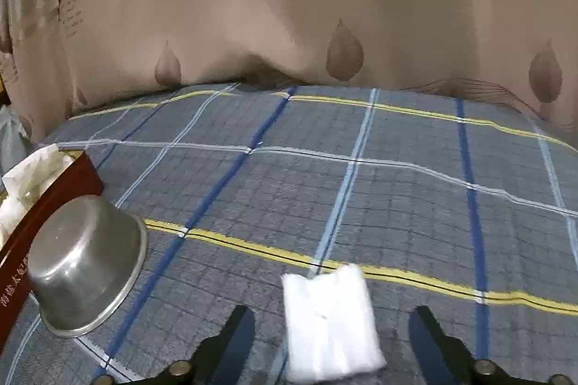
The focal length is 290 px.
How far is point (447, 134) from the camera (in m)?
0.270
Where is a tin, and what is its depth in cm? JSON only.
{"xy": [88, 261], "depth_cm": 13.7}
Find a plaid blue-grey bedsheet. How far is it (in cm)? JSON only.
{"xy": [426, 199], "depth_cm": 21.2}
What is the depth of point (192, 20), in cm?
28.7
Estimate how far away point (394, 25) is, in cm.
25.8
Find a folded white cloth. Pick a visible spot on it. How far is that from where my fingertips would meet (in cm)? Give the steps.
Where the fingertips would meet: at (333, 315), depth ≈ 12.9 cm
Folded white cloth: at (331, 325), depth ≈ 13.1 cm
Forward = object depth − fingertip depth = 13.1 − 12.9 = 0.2 cm
Right of the fingertips ≈ -0.1 cm
Down from the fingertips ≈ 0.6 cm
Distance = √(forward² + right² + down²) = √(0.2² + (-0.1)² + 0.6²) = 0.6 cm
